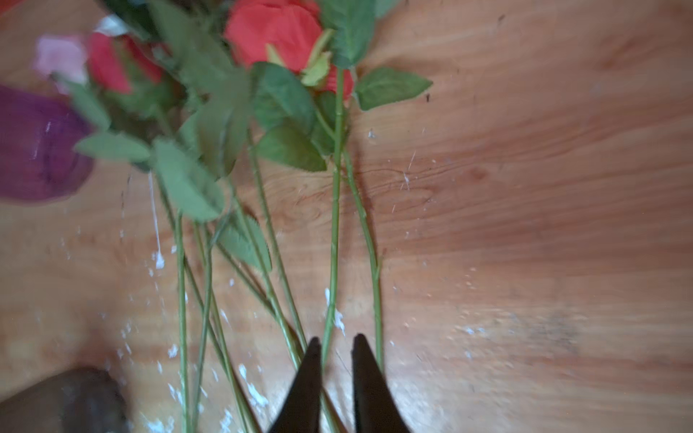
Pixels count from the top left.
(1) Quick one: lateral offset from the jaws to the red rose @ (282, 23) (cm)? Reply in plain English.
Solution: The lateral offset of the red rose @ (282, 23) from the gripper fingertips is 3.4 centimetres left.
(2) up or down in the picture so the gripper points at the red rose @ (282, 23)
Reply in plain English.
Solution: In image space, the end effector points at the red rose @ (282, 23) after moving up.
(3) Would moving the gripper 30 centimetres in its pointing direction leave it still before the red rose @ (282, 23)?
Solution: no
